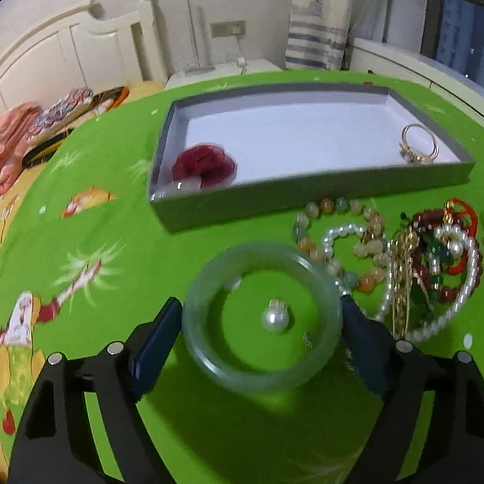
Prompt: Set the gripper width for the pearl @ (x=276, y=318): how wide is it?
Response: 0.013 m

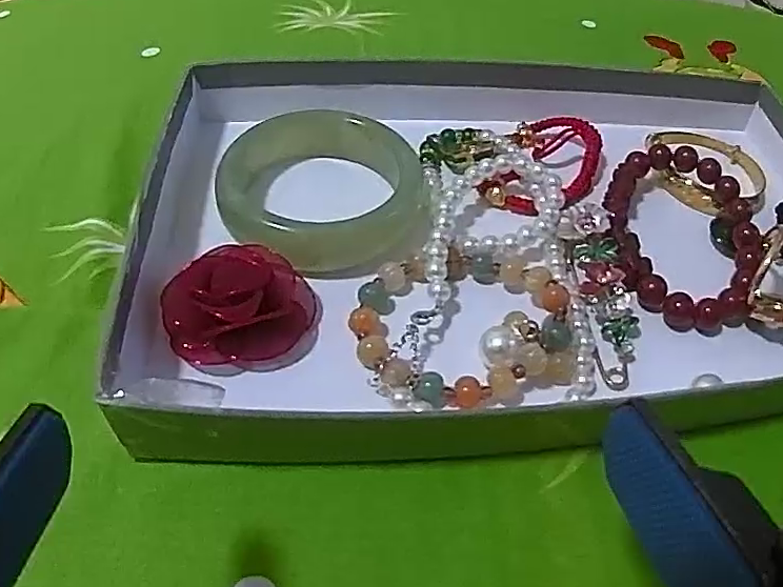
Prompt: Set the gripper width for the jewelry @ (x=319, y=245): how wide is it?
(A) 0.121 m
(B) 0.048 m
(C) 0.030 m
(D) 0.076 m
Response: D

